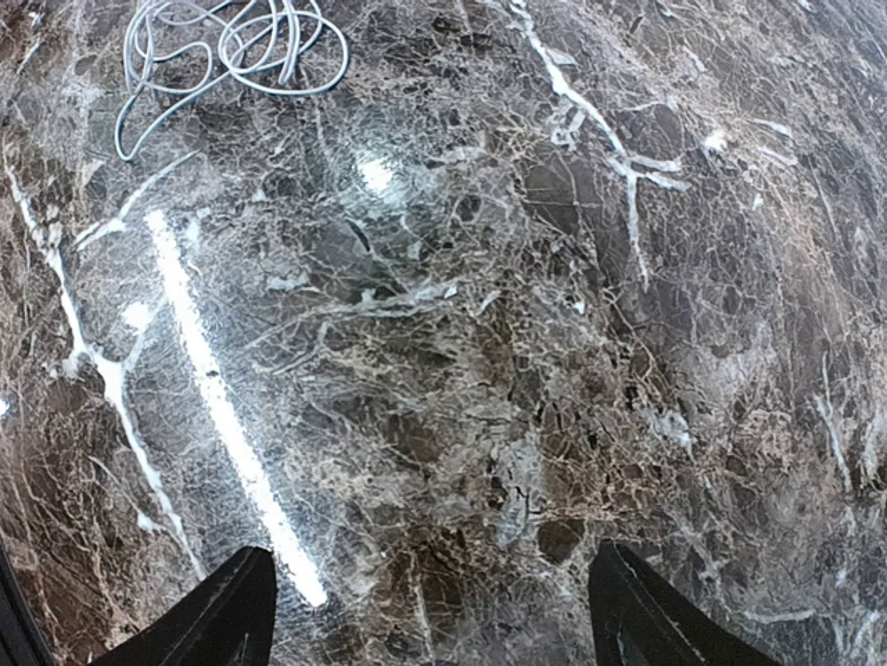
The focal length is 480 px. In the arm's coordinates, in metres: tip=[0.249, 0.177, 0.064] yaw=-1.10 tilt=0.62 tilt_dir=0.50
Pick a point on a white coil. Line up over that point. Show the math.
White coil: pixel (266, 24)
Where the gripper would land: (436, 521)
Gap right in the image ≈ -0.079 m
Gap up in the image ≈ 0.213 m
Image right, in the arm's axes = (cos(yaw), sin(yaw)) = (cos(-1.10), sin(-1.10)) = (0.454, -0.891)
Image up, in the arm's axes = (-sin(yaw), cos(yaw)) = (0.891, 0.454)
Move = gap right × image right + gap up × image up = -0.079 × (0.454, -0.891) + 0.213 × (0.891, 0.454) = (0.154, 0.167) m
New position = tip + move = (0.249, 0.177) + (0.154, 0.167) = (0.403, 0.344) m
Distance to move = √(0.154² + 0.167²) = 0.227 m
Lined up before the move (within 0.02 m)? 0.227 ≥ 0.02, so no
